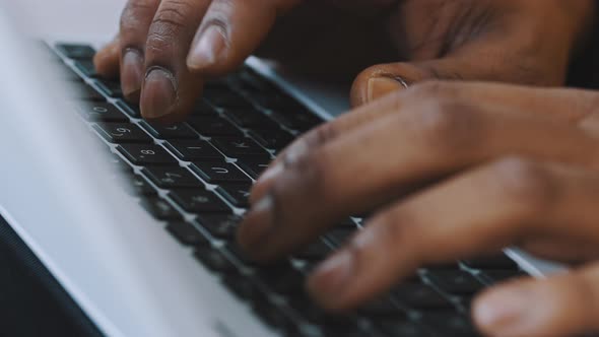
[request] What's farther from the viewpoint: the black key located at 320,313 or the number key located at 146,154?
[reply] the number key
[request] Estimate the camera's range to the key with white lettering located at 219,172. Report lengths in centimeters. Roughly is fine.
[reply] 33 cm
